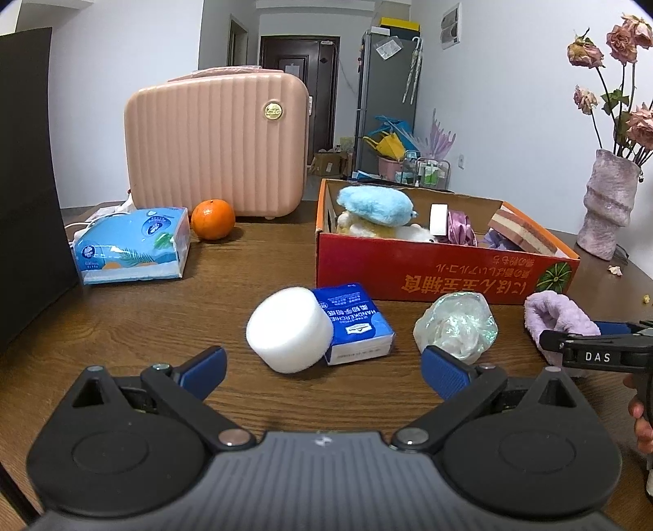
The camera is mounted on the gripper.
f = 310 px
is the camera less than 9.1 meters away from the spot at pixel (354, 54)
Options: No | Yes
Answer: Yes
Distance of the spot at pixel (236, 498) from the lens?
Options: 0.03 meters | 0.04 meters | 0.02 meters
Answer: 0.04 meters
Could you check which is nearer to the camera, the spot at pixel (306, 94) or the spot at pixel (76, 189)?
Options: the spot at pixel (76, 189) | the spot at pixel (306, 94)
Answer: the spot at pixel (306, 94)
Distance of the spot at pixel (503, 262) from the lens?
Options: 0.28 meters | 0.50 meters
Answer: 0.28 meters
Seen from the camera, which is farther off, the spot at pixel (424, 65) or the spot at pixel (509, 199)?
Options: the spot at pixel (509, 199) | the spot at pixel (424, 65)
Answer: the spot at pixel (424, 65)
